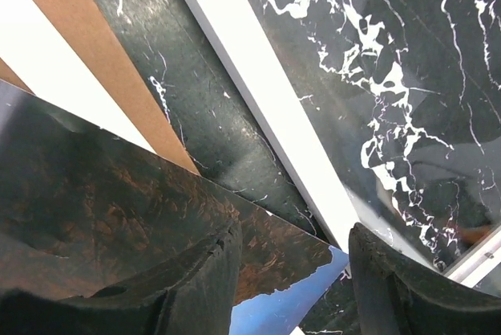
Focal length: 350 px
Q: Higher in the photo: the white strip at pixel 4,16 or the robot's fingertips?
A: the white strip at pixel 4,16
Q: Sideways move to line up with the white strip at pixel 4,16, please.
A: 12.1 cm to the left
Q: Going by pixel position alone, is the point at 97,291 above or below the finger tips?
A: below
